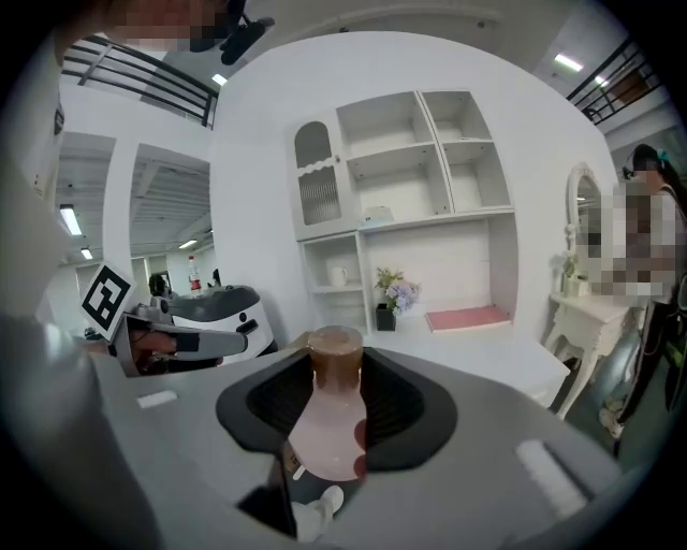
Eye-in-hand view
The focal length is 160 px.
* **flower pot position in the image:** (386, 313)
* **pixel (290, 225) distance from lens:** 43.8 inches
